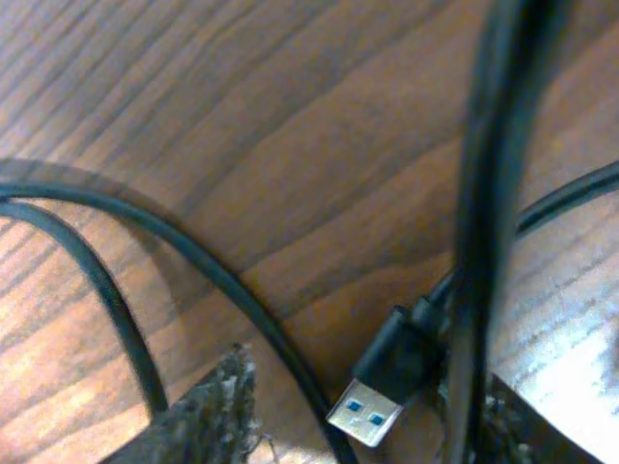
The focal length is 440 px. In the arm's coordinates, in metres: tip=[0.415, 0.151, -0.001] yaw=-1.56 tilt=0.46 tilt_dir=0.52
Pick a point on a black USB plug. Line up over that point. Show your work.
Black USB plug: pixel (394, 370)
Spot straight below the gripper: (340, 392)
Error right in the image ≈ 0.012 m
Error up in the image ≈ 0.006 m
Image right, in the arm's axes = (cos(yaw), sin(yaw)) = (cos(-1.56), sin(-1.56)) = (0.011, -1.000)
Image up, in the arm's axes = (-sin(yaw), cos(yaw)) = (1.000, 0.011)
Move = error right * image right + error up * image up = 0.012 * (0.011, -1.000) + 0.006 * (1.000, 0.011) = (0.006, -0.012) m
Goal = tip + move = (0.415, 0.151) + (0.006, -0.012) = (0.421, 0.139) m
Length of the move = sqrt(0.006^2 + (-0.012)^2) = 0.013 m
Already lined up (within 0.02 m)? 0.013 < 0.02, so yes
